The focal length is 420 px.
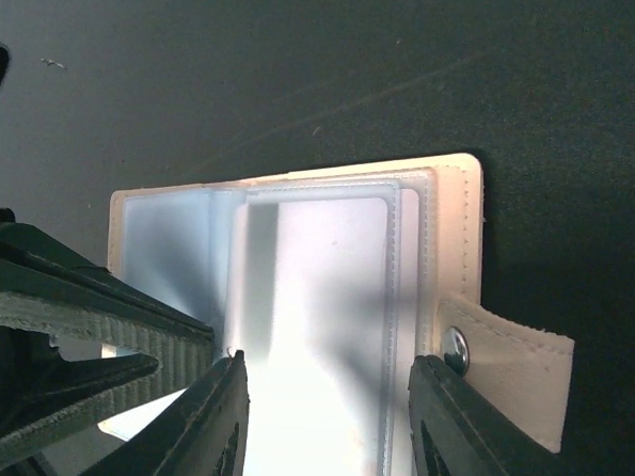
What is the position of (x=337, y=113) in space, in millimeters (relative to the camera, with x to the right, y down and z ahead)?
(6, -38, 127)

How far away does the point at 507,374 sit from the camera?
84mm

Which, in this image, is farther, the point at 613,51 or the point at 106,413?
the point at 106,413

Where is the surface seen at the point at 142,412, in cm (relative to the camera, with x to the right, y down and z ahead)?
(-6.9, 6.9, 16.5)

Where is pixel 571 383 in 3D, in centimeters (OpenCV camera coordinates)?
(5.3, 3.0, 8.6)

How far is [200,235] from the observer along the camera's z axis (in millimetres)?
151

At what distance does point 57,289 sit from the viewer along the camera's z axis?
11.6 centimetres

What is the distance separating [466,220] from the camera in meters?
0.10

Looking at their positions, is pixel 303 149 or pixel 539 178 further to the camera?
pixel 303 149

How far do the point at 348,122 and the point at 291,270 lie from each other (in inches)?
1.86

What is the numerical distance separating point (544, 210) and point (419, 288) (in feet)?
0.11

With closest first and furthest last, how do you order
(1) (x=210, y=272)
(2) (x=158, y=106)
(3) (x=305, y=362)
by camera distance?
(3) (x=305, y=362) → (1) (x=210, y=272) → (2) (x=158, y=106)

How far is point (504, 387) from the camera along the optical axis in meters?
0.08

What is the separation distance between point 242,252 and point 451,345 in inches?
2.86

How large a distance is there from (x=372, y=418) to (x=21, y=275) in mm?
102

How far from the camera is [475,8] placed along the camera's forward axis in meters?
0.10

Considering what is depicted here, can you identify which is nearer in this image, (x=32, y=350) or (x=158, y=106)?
(x=32, y=350)

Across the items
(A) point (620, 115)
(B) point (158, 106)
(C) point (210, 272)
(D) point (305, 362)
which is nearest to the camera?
(A) point (620, 115)

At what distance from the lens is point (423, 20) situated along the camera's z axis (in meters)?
0.11

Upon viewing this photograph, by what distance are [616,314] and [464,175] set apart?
4.2 cm

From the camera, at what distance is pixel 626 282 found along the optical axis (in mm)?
82

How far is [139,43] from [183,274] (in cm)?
12.4

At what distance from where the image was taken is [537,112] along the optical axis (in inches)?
3.69
